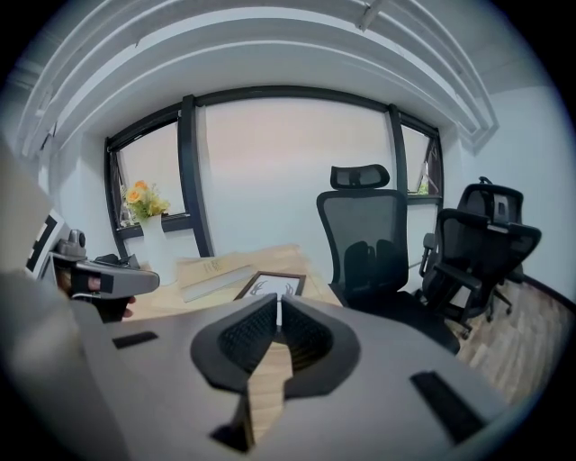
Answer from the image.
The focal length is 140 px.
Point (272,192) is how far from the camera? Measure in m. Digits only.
0.907

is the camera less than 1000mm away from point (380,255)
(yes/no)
yes

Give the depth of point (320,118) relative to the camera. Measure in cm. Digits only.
81.0

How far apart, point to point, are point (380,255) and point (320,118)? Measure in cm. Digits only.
99.7

